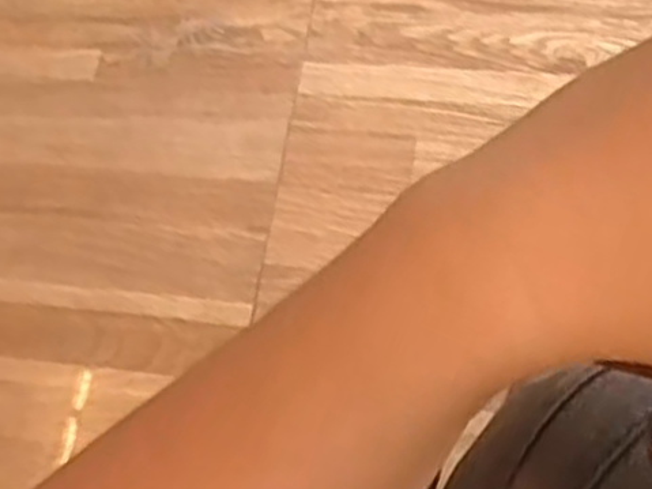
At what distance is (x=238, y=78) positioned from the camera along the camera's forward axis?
28.92 inches

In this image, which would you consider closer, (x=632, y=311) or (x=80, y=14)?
(x=632, y=311)

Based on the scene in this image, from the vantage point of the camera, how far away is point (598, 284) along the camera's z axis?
0.629 feet

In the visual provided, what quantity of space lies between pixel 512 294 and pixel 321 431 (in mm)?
56

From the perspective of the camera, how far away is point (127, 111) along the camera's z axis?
73.4 cm

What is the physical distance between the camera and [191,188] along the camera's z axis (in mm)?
712

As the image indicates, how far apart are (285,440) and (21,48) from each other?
627 millimetres

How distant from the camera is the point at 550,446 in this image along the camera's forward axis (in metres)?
0.37

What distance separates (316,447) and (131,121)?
544 mm

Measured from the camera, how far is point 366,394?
8.45 inches

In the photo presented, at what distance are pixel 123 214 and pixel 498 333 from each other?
1.767 feet

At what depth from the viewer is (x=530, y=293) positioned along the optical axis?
0.20 meters

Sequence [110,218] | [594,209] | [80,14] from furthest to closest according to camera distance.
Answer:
[80,14]
[110,218]
[594,209]

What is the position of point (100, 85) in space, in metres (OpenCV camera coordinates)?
(-0.174, -0.123, 0.748)

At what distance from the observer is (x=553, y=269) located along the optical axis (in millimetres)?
193

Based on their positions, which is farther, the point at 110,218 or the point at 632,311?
the point at 110,218

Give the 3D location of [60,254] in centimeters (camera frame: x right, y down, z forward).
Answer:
(-18.9, 0.6, 70.3)

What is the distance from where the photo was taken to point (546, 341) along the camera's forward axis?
198 millimetres

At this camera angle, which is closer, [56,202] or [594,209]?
[594,209]

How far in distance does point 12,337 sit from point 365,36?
33.6cm

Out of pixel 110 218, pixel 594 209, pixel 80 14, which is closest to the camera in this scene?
pixel 594 209

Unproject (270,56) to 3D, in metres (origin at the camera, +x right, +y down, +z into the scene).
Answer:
(-0.043, -0.144, 0.739)

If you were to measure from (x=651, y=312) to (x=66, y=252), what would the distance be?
1.868ft
